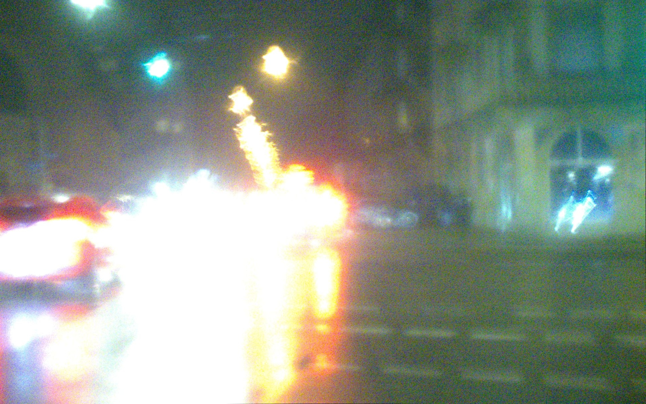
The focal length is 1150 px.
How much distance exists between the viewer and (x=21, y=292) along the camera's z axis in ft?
52.9

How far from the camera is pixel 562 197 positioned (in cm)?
4085

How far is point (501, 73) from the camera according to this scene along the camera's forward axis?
40733 millimetres

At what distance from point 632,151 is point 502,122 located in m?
7.44

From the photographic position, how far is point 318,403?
25.3 ft

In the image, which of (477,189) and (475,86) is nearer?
(477,189)

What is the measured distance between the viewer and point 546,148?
40609mm

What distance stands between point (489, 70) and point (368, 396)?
140 ft

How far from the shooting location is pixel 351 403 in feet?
25.6

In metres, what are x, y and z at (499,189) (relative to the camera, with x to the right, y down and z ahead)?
(7.31, -0.33, 47.27)

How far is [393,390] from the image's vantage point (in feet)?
26.2

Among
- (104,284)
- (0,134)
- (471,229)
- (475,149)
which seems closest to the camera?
(104,284)

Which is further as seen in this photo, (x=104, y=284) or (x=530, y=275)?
(x=530, y=275)

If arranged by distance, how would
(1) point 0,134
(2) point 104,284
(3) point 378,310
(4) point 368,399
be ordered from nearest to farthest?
(4) point 368,399, (3) point 378,310, (2) point 104,284, (1) point 0,134

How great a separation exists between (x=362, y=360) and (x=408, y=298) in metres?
4.30

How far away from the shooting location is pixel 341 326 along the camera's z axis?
1137cm

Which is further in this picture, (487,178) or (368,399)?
(487,178)

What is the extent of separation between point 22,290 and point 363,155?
1357 inches

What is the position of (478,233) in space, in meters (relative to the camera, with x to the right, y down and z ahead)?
(5.43, 1.21, 39.59)

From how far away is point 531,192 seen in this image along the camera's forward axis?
134ft

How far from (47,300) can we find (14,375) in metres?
1.12

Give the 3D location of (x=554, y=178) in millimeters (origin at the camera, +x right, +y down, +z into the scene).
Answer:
(8216, -693, 40602)

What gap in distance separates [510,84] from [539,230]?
5.22m
